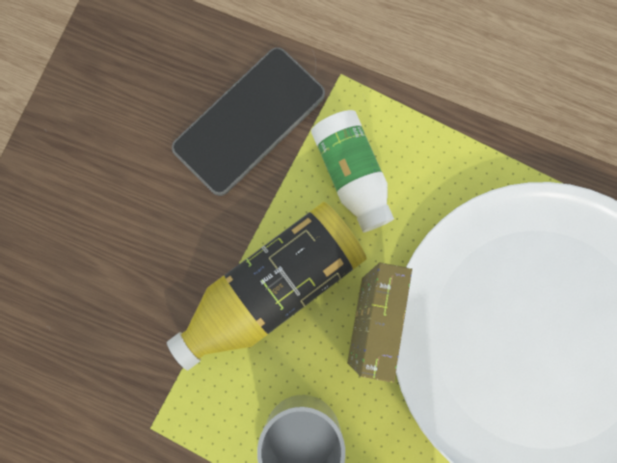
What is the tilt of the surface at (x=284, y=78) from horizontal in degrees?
About 0°
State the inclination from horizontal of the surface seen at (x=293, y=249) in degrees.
About 20°
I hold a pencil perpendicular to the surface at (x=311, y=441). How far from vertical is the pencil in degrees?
About 0°
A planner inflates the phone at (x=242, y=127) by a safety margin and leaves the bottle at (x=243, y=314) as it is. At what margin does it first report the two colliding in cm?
About 6.8 centimeters
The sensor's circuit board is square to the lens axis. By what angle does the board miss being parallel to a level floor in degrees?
About 8°
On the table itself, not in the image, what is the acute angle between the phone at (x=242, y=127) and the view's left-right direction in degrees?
About 45°
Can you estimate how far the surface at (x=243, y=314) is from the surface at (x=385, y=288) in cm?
About 13.5 centimeters
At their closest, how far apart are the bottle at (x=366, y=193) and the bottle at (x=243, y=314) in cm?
About 1.4 centimeters
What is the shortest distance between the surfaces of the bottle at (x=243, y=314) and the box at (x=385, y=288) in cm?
About 1.0 centimeters
